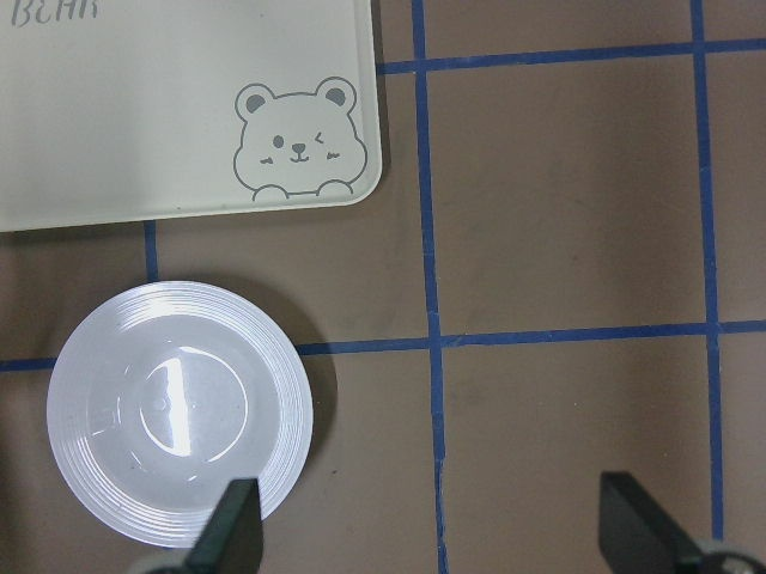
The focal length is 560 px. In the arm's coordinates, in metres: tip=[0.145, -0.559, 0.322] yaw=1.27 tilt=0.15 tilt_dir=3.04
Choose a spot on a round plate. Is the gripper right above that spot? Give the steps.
Round plate: at (180, 395)
Going straight down, the gripper lands at: (412, 367)
Offset right in the picture ~ -0.202 m
Offset up in the picture ~ -0.020 m
Picture right, in the arm's axes = (cos(yaw), sin(yaw)) = (cos(1.27), sin(1.27)) = (0.296, 0.955)
Picture up, in the arm's axes = (-sin(yaw), cos(yaw)) = (-0.955, 0.296)
Move = offset right * picture right + offset up * picture up = -0.202 * (0.296, 0.955) + (-0.020) * (-0.955, 0.296) = (-0.041, -0.199) m
New position = tip + move = (0.145, -0.559) + (-0.041, -0.199) = (0.104, -0.758) m
Distance to move = sqrt((-0.041)**2 + (-0.199)**2) = 0.203 m
Lined up (within 0.02 m)? 0.203 >= 0.02, so no
